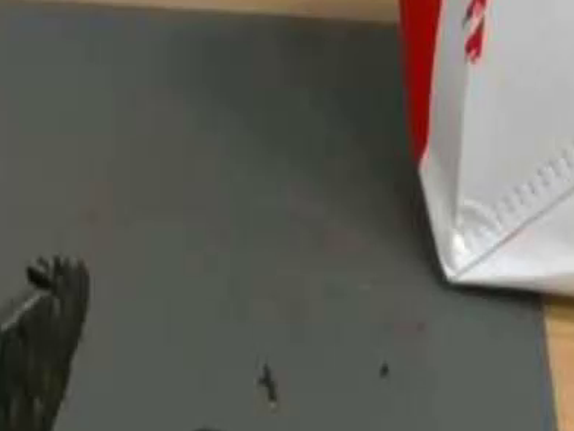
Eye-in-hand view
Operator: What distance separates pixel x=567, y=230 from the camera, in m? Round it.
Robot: 0.25 m
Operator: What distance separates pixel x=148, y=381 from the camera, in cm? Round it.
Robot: 24 cm
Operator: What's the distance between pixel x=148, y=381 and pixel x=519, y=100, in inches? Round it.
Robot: 6 in
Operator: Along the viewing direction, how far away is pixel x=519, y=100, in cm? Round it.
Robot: 25 cm
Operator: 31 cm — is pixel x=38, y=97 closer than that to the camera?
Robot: no
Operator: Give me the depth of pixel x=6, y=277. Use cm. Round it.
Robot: 30 cm
